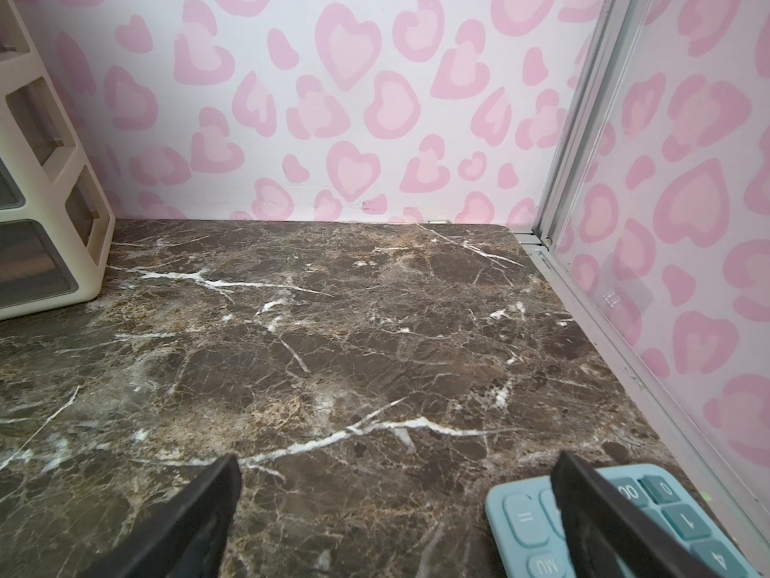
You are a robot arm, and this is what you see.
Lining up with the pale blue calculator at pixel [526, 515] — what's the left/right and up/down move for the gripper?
right by 7 centimetres, down by 9 centimetres
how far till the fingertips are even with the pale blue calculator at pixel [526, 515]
about 4 centimetres
